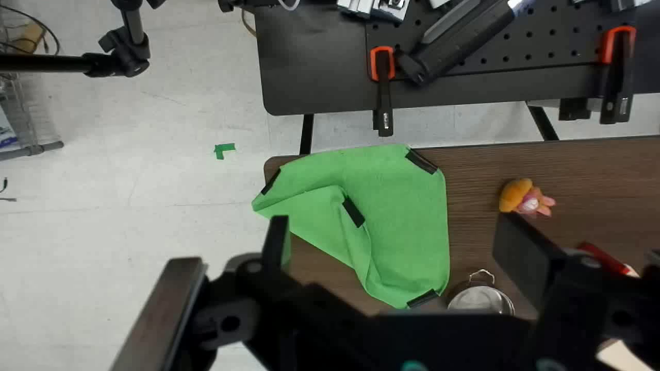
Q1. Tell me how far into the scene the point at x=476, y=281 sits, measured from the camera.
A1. Somewhere near 579 mm.

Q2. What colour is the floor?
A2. White or light grey.

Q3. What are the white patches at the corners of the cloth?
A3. The patches are black, not white.

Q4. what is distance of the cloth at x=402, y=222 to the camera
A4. 569 mm or so.

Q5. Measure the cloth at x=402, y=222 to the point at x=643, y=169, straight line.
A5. Around 324 mm, point to point.

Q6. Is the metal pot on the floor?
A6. No, it's on the brown table.

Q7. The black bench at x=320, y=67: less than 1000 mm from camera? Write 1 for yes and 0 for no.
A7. 1

